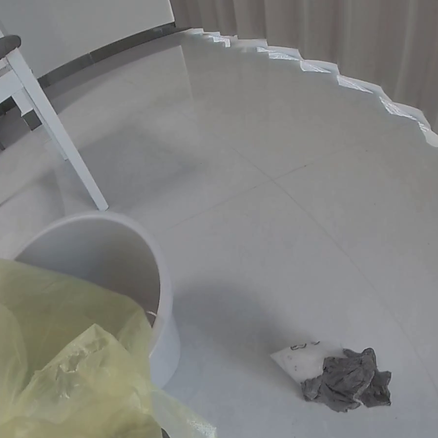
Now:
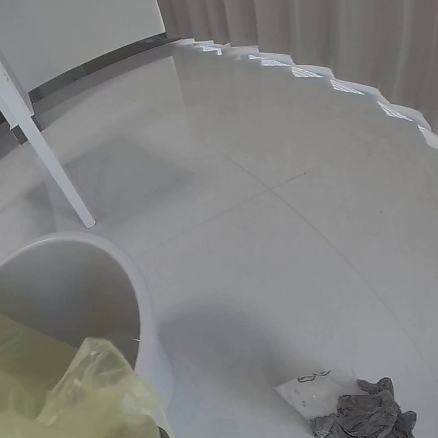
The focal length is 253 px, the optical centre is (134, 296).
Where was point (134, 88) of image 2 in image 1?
[143, 77]
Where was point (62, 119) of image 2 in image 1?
[72, 106]
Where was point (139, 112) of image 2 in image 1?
[149, 101]
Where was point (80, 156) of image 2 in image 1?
[92, 143]
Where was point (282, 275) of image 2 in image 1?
[279, 257]
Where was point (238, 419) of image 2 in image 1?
[237, 382]
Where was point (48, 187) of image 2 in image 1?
[57, 173]
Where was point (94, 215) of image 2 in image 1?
[107, 199]
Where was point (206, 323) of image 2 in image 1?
[210, 298]
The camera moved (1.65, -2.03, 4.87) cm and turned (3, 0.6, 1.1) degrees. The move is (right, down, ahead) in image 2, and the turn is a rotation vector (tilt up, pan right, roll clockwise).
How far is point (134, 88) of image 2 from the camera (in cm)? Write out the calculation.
Same point in image 1: (143, 77)
Lens distortion: too large to triangulate
Depth: about 102.0 cm
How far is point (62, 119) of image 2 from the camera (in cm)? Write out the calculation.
Same point in image 1: (72, 106)
Lens distortion: too large to triangulate
Depth: about 108.6 cm
